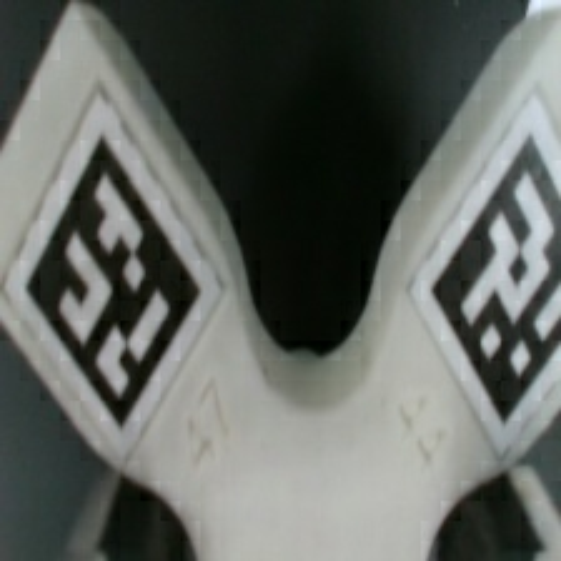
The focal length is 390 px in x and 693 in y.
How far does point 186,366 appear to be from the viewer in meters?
0.069

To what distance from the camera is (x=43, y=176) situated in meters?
0.063

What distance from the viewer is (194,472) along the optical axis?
0.068 metres

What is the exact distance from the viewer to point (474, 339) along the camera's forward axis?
6.5cm

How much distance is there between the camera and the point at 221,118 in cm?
9.8

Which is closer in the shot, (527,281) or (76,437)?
(527,281)

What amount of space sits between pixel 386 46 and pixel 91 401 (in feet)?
0.254

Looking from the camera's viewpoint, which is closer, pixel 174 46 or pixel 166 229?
pixel 166 229

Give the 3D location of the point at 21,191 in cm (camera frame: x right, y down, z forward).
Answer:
(-4.2, -0.8, 6.3)

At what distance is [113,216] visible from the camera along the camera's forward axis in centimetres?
6.4

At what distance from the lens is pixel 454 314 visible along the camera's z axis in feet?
0.209

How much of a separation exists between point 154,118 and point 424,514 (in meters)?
0.060

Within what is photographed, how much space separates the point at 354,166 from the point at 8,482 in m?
0.108

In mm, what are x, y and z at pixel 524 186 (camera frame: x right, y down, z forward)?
(37, -8, 61)

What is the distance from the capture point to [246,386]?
2.74 inches

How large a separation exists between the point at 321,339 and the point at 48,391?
0.075m

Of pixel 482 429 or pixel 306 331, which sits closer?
pixel 482 429

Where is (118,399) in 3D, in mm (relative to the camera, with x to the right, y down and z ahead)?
(-29, 12, 69)

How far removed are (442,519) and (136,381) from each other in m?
0.055

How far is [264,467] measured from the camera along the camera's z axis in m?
0.071
